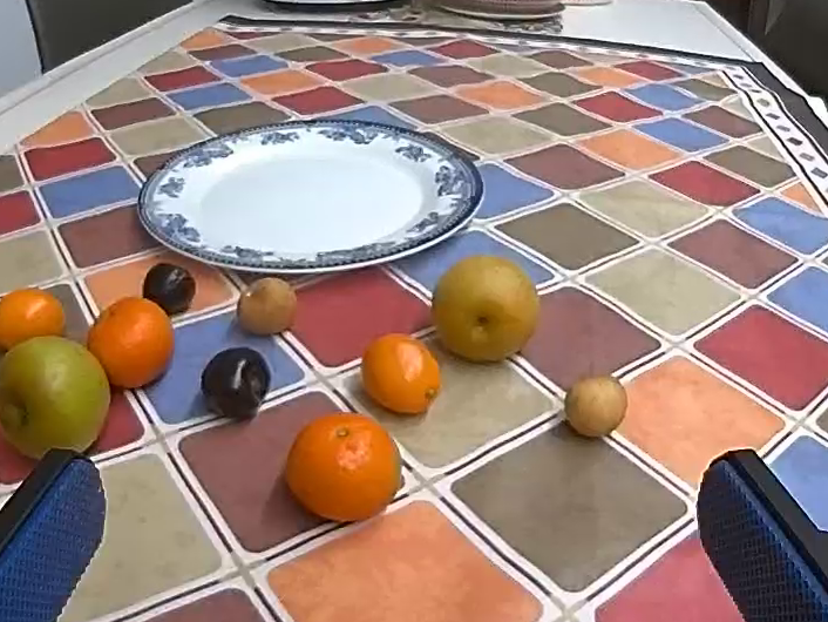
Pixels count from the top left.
- Tell me the distance between the camera and the blue-and-white plate.
- Roughly 18 inches from the viewpoint.
- Before the grasp: does the orange near [341, 460] fit within a 2 inches grip aperture? (Y/N)
- Y
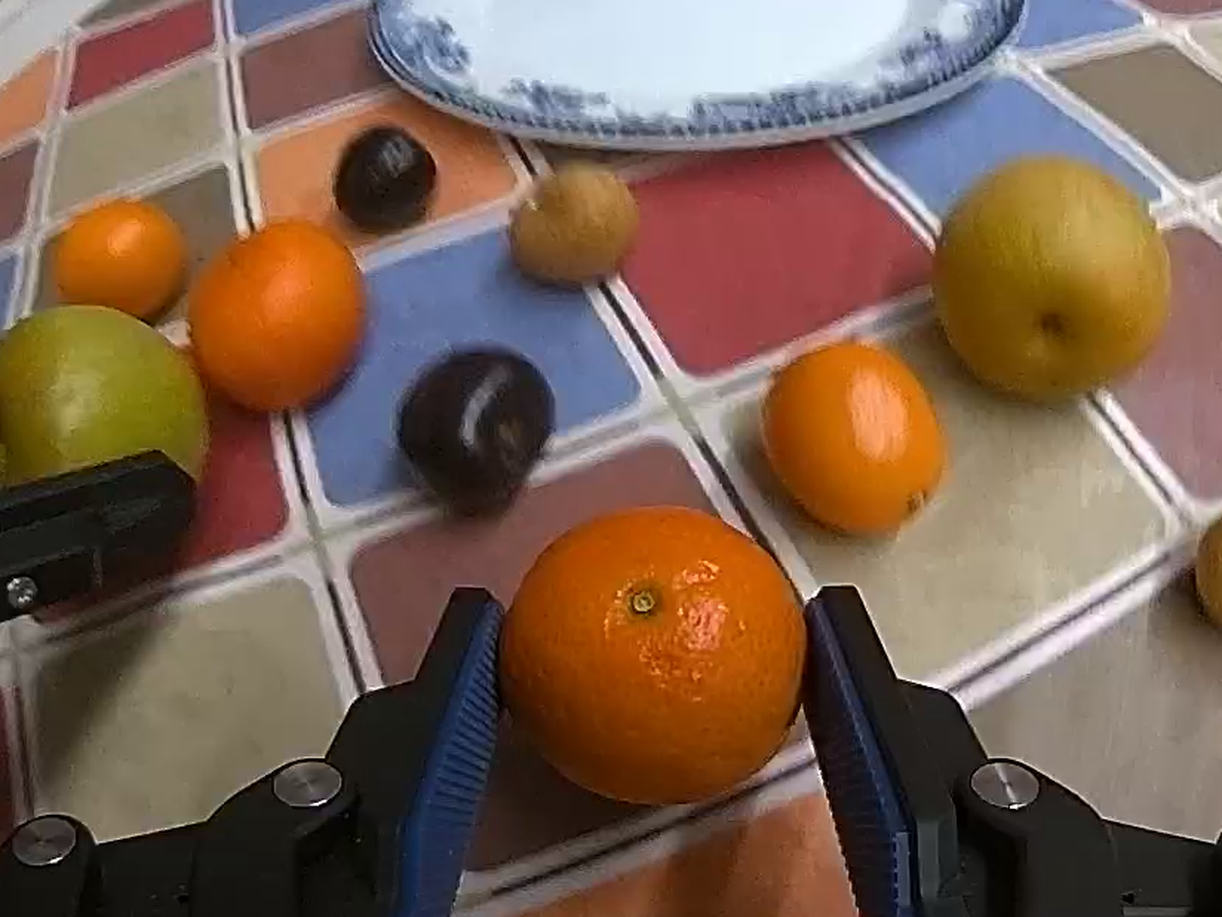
- Tell me the distance between the camera and the small orange near [849, 419].
- Roughly 6 inches from the viewpoint.
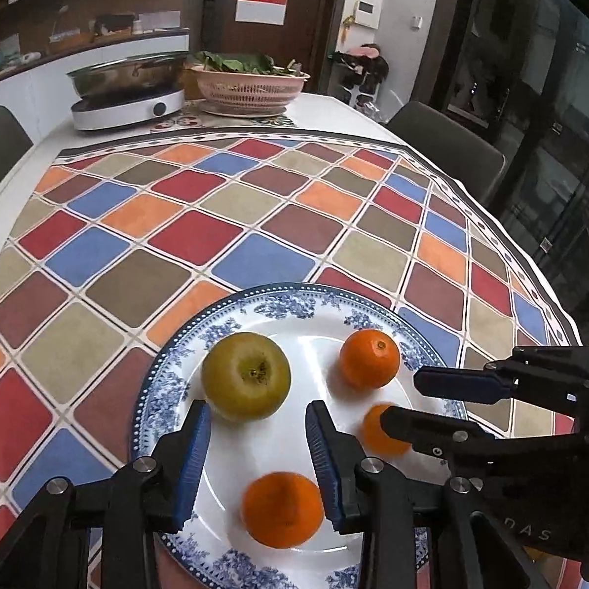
- Tell me the distance between the camera and the orange near [281, 505].
- Roughly 5 inches from the viewpoint.
